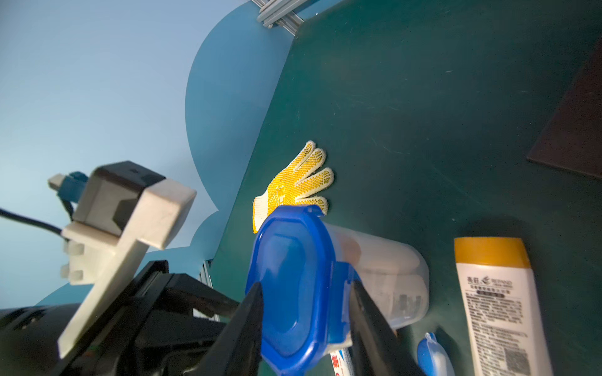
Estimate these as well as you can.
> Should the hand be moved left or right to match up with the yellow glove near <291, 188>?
left
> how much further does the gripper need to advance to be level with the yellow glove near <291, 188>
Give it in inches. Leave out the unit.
11.0
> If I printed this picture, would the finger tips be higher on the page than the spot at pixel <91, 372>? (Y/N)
Y.
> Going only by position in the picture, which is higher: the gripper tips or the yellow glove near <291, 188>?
The yellow glove near <291, 188>.
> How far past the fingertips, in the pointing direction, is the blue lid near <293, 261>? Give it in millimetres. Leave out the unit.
25
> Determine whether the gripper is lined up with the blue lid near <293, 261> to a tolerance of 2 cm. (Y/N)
Y.
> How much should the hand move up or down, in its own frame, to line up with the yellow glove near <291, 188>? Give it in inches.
down 4.2
